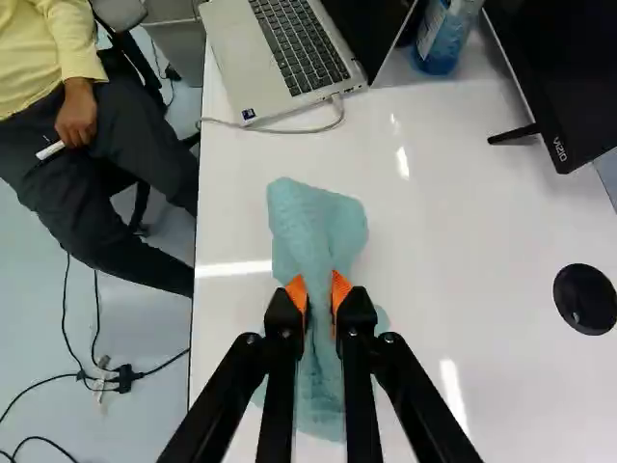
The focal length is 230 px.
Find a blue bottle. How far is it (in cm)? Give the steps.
Pixel: (442, 38)
Endpoints: (420, 24), (465, 41)
Span in the image = sqrt((465 - 420)^2 + (41 - 24)^2) = 48 px
Actual span ≈ 7.4 cm
Depth = focal length * actual span / span in the image = 230 * 7.4 / 48 = 35.5 cm
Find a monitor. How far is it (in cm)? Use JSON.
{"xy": [560, 76], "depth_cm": 27.2}
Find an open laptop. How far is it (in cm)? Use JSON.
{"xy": [289, 58], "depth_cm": 38.9}
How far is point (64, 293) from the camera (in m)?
1.089
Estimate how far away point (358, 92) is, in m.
0.381
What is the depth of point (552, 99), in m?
0.285
